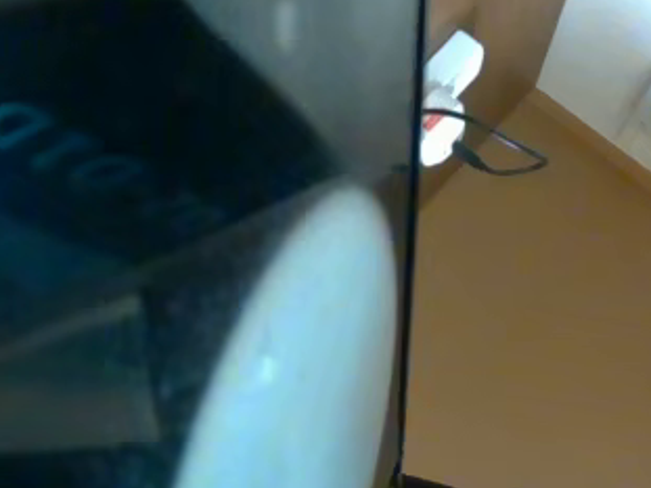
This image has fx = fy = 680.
Relative to the camera, is the spot at (585, 15) nearer than the spot at (442, 72)?
1. No
2. Yes
-> 1.
How long would a straight line from the spot at (536, 72) to the spot at (645, 283) be?
1. 56.9 centimetres
2. 33.4 centimetres
-> 2.
Which is farther away in this picture, the spot at (434, 486) or the spot at (576, 176)?
1. the spot at (576, 176)
2. the spot at (434, 486)
-> 1.
How far into the scene is the spot at (536, 72), counting from the camera?
1. 95.6 centimetres
2. 59.7 centimetres
3. 37.3 centimetres
4. 153.0 centimetres
-> 1.
What's the camera's distance to the spot at (608, 373)?
1. 144.3 centimetres
2. 87.6 centimetres
3. 32.3 centimetres
4. 53.2 centimetres
-> 2.
